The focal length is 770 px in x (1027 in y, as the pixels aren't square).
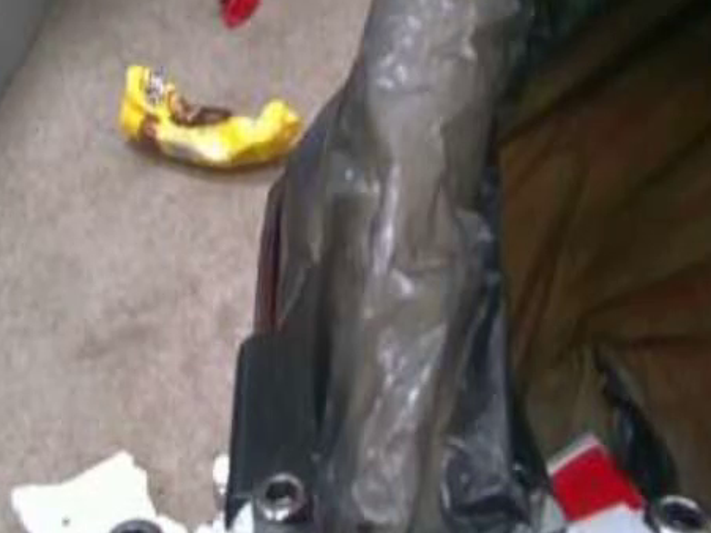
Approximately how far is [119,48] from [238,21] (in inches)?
5.76

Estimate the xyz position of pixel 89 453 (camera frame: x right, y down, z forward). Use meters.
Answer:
(-0.188, 0.099, 0.522)

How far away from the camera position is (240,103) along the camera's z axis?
2.688ft

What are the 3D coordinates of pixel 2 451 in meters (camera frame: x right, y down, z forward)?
(-0.249, 0.098, 0.516)

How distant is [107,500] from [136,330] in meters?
0.149

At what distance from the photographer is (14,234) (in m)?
0.662

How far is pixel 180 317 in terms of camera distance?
611mm

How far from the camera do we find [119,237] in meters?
0.668

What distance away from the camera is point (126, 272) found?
0.639 meters

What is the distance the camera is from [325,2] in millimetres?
962

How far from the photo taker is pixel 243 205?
70.4 cm

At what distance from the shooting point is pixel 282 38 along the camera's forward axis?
0.903 metres

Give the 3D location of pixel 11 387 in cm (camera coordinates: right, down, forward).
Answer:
(-25.9, 6.8, 55.3)

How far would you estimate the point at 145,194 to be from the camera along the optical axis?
0.709m
